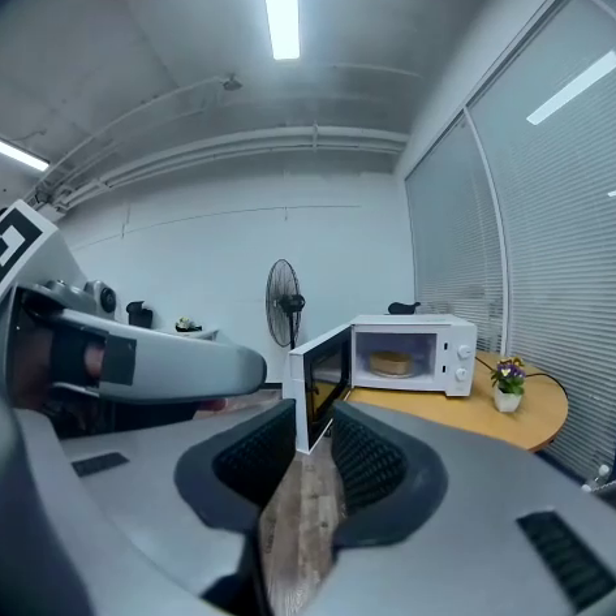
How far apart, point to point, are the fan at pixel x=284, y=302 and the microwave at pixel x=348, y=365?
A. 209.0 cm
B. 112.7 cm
B
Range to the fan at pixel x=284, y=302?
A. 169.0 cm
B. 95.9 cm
A
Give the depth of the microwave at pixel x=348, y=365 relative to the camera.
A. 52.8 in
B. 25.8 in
B
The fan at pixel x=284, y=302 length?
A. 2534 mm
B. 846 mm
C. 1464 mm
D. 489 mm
B
